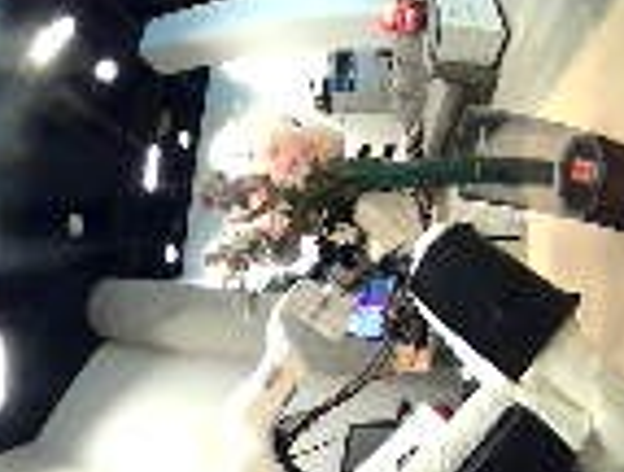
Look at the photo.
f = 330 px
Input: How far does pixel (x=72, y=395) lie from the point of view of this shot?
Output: 2.39 m
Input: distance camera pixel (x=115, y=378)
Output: 2.65 m
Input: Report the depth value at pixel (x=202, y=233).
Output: 5.16 m
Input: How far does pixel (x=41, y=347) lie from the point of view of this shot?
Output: 2.43 m
